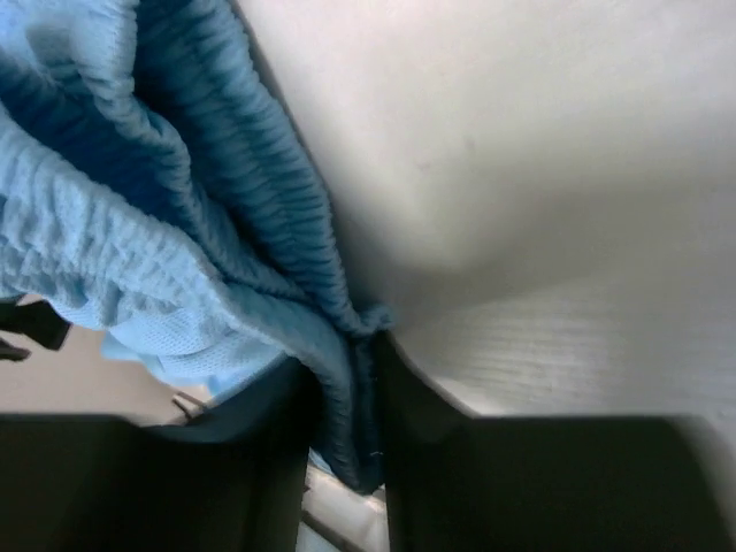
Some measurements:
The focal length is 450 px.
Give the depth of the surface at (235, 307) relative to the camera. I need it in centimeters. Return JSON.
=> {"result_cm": 10.1}
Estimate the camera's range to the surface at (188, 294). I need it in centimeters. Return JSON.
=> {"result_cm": 10.4}
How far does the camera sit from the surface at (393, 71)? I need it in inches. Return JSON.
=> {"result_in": 2.9}
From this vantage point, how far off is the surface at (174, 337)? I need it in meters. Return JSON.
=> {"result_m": 0.126}
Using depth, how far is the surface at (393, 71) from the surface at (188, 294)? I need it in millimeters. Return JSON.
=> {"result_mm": 66}
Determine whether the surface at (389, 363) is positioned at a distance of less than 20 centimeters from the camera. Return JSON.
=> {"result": true}
